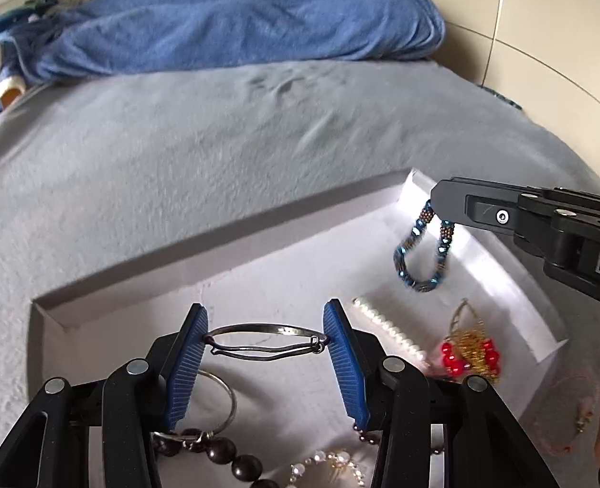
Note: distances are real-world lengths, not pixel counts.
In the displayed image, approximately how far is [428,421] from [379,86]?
0.593m

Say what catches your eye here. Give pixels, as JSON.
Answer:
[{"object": "beaded bracelet", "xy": [424, 250]}, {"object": "bangle", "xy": [265, 341]}]

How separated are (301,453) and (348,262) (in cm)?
12.5

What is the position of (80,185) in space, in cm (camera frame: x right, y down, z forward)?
(-23.1, -6.2, 24.5)

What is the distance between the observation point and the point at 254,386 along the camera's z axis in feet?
0.460

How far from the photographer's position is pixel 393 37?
65.1 cm

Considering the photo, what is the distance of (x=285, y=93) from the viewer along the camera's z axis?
428 mm

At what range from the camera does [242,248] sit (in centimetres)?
18.2

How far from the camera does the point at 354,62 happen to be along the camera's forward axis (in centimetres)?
67.3

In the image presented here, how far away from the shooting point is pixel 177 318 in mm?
161

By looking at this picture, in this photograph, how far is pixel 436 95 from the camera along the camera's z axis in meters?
0.537

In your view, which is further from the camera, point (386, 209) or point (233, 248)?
point (386, 209)

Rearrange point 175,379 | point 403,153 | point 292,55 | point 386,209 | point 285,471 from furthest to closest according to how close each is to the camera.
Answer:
point 292,55 > point 403,153 > point 386,209 > point 285,471 > point 175,379

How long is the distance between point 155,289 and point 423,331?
0.168m

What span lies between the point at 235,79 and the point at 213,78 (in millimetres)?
50

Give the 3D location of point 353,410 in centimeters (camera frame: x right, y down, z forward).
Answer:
(1.7, 4.8, 7.5)

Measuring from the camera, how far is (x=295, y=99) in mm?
412

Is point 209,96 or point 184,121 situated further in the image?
point 209,96
